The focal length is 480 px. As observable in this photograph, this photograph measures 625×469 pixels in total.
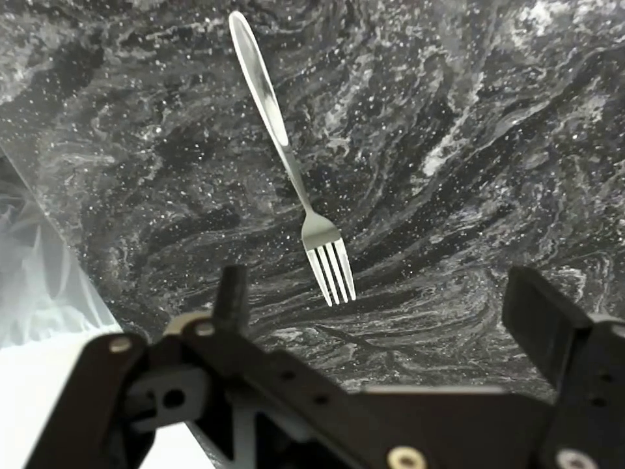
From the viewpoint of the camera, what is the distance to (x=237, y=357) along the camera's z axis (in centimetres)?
10.1

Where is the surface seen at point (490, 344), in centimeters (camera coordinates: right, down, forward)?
(14.7, 9.1, 40.5)

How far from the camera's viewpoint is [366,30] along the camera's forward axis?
258 mm

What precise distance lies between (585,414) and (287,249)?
0.263 metres

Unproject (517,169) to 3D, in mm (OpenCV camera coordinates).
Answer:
(130, -42, 313)

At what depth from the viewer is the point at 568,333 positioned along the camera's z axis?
0.424ft

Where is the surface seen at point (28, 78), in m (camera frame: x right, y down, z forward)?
(-0.158, -0.087, 0.259)

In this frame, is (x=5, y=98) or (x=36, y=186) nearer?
(x=5, y=98)

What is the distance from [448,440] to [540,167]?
0.271 meters

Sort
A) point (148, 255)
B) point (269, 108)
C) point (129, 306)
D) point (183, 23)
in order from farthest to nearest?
point (129, 306), point (148, 255), point (269, 108), point (183, 23)

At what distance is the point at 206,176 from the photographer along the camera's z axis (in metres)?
0.300

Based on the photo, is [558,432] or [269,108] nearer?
[558,432]

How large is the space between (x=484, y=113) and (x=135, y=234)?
23.7 centimetres

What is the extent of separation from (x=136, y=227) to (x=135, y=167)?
4.5cm

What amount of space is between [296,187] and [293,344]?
15.2 centimetres

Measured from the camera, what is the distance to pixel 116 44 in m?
0.253

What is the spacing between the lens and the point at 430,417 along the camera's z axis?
0.295 feet

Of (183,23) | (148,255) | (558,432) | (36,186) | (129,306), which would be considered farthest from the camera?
(129,306)

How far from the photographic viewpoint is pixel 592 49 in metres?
0.274

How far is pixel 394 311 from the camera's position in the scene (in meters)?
0.377

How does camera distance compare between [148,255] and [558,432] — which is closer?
[558,432]

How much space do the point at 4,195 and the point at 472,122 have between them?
2.443 feet

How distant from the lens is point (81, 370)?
0.096 meters
